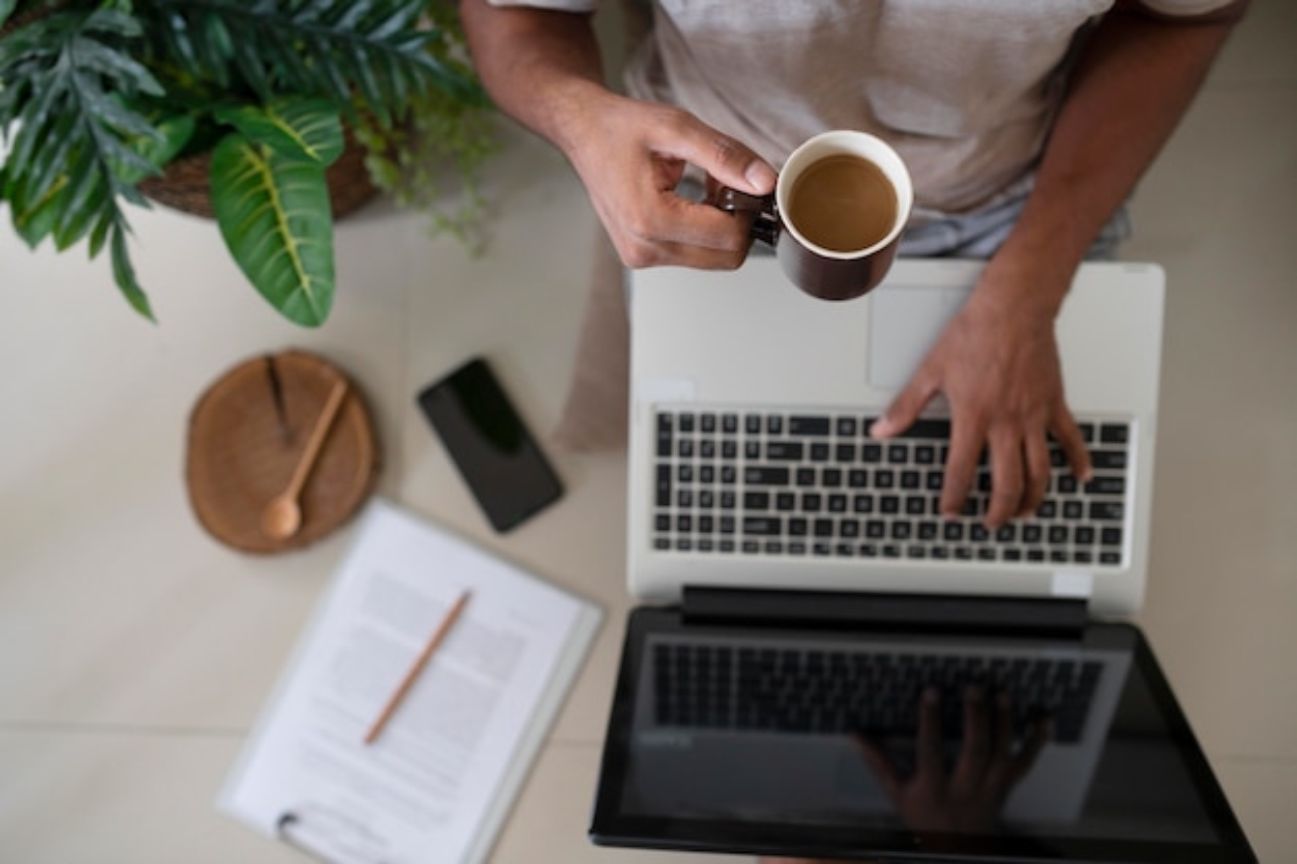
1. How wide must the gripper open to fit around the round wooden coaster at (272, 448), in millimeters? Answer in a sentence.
The physical width of the round wooden coaster at (272, 448) comes out to 176 millimeters.
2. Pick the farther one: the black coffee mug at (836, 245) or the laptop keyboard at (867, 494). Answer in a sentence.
As for the black coffee mug at (836, 245) and the laptop keyboard at (867, 494), the farther away is the laptop keyboard.
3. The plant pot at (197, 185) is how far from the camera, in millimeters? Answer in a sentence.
Looking through the camera, the plant pot at (197, 185) is about 1401 millimeters away.
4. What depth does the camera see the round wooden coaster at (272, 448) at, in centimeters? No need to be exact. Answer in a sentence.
From the lens, the round wooden coaster at (272, 448) is about 154 centimeters away.
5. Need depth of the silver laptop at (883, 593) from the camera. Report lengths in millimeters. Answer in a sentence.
The range from the camera to the silver laptop at (883, 593) is 1274 millimeters.
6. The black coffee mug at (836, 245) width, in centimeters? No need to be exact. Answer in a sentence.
The real-world width of the black coffee mug at (836, 245) is close to 9 centimeters.
